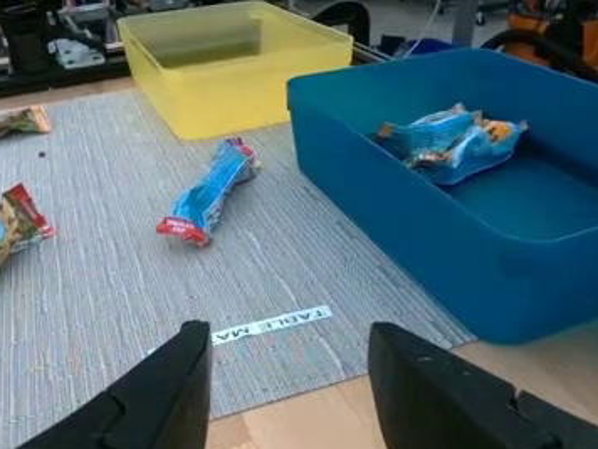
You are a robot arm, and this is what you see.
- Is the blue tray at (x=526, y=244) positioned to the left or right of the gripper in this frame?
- right
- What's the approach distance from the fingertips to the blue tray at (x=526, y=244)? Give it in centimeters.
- about 11.8 cm
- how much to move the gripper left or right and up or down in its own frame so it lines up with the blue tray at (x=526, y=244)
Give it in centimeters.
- right: 10.9 cm, down: 2.1 cm
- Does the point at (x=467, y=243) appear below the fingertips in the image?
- no
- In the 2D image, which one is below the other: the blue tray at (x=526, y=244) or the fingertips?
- the fingertips
